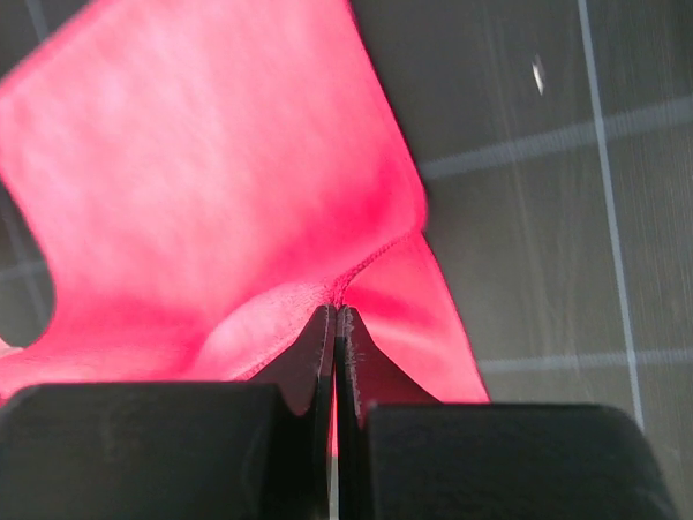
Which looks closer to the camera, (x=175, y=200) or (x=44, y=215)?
(x=175, y=200)

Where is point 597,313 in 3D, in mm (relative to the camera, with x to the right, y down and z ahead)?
(120, 25, 214)

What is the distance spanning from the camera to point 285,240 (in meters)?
0.262

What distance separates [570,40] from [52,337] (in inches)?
14.78

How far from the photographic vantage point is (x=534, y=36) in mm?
198

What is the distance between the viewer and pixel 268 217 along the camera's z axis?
263 mm

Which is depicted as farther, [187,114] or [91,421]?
[187,114]

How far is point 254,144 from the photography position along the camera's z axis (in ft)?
0.853

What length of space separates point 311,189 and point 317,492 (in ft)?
0.639

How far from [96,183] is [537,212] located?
28.7 cm

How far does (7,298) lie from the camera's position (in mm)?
390

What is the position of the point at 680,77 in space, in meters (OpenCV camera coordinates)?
(0.136, -0.074, 0.182)

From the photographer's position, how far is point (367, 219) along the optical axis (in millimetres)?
241

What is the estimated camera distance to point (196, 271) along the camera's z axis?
0.954ft

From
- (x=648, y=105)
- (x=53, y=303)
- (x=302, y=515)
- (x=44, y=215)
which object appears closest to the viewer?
(x=302, y=515)

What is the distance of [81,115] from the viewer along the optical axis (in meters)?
0.309

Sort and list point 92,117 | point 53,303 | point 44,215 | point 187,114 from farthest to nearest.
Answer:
1. point 53,303
2. point 44,215
3. point 92,117
4. point 187,114

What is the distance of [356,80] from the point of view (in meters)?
0.232

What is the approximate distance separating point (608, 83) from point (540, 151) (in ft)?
0.123

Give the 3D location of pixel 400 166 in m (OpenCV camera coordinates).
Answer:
(0.028, -0.048, 0.233)

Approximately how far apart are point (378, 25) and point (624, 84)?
0.114 metres

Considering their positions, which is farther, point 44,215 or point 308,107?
point 44,215

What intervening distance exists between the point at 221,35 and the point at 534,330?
234mm
